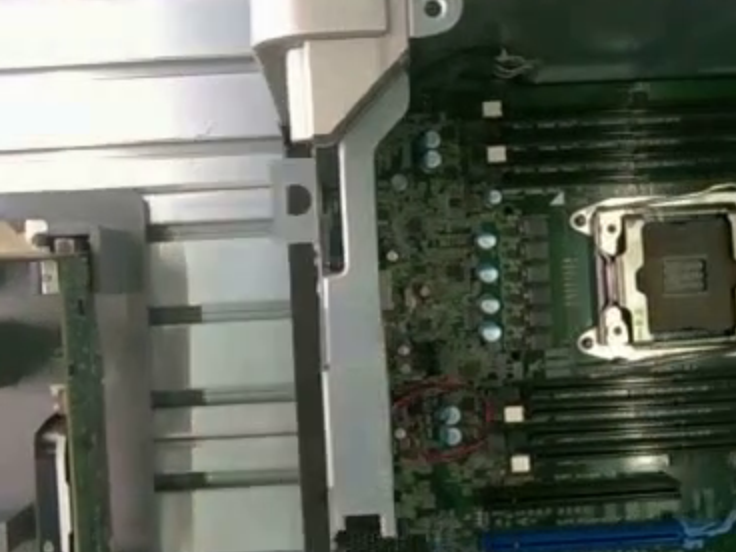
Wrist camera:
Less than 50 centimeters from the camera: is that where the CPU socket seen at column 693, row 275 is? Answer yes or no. yes
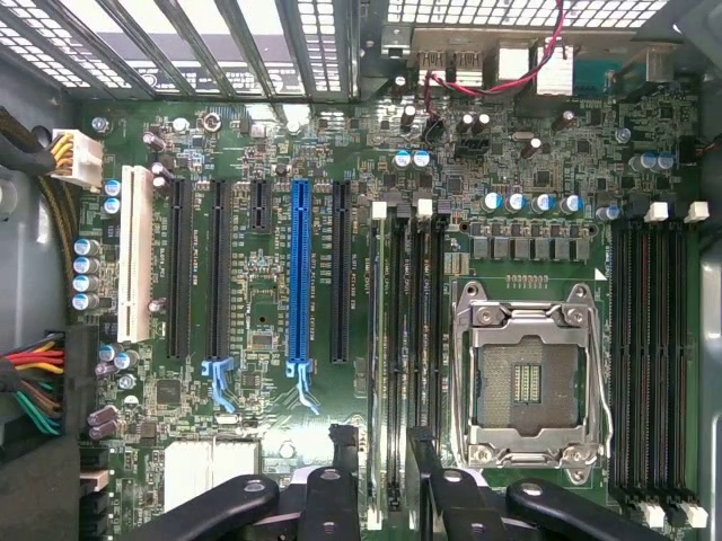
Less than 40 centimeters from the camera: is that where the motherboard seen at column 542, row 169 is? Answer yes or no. yes
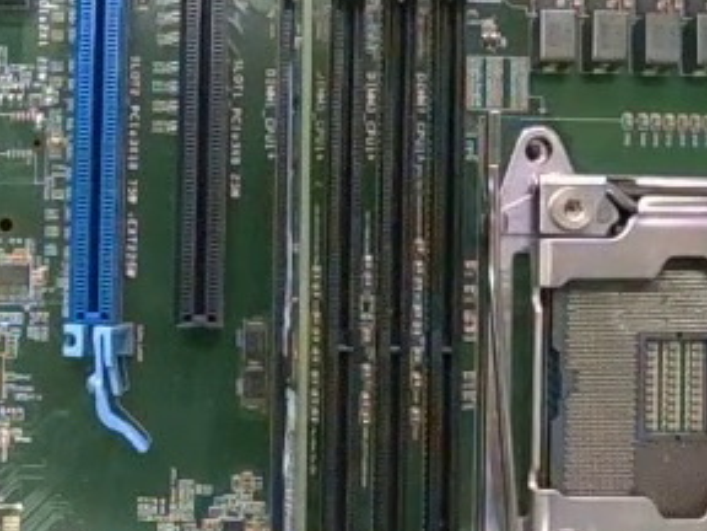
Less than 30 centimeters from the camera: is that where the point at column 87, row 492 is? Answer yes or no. yes
